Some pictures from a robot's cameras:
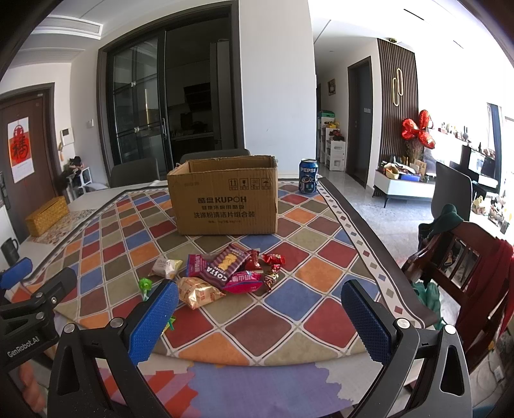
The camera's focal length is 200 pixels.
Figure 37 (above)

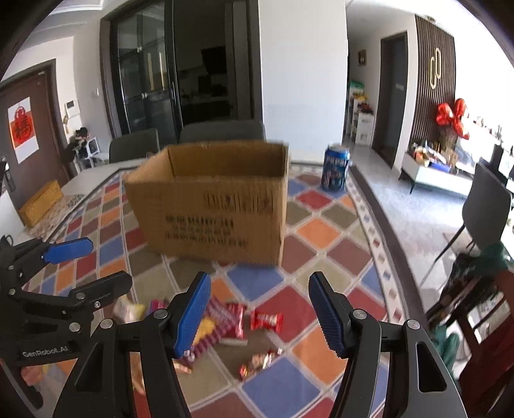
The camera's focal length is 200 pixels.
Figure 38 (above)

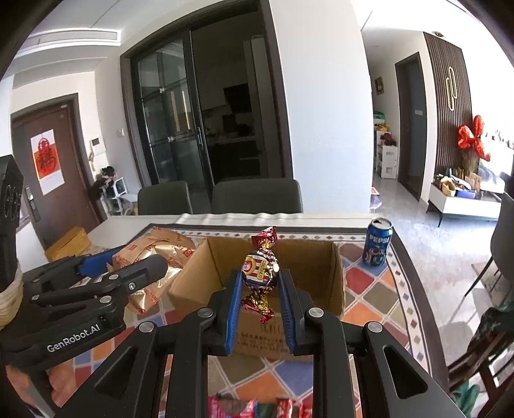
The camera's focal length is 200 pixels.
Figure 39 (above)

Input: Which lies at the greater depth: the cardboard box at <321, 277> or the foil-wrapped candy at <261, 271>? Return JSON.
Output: {"value": "cardboard box"}
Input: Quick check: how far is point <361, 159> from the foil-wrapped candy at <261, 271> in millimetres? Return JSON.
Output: {"value_mm": 1373}
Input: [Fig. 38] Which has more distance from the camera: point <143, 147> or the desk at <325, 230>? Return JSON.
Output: {"value": "point <143, 147>"}
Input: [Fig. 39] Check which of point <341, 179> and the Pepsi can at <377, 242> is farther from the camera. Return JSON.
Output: {"value": "point <341, 179>"}
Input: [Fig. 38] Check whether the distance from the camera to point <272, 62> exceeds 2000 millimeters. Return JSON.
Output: {"value": false}
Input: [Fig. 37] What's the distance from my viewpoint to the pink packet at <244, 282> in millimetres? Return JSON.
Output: {"value_mm": 267}
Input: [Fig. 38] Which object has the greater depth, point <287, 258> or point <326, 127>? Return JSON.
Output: {"value": "point <326, 127>"}
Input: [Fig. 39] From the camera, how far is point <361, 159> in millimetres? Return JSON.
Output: {"value_mm": 1197}
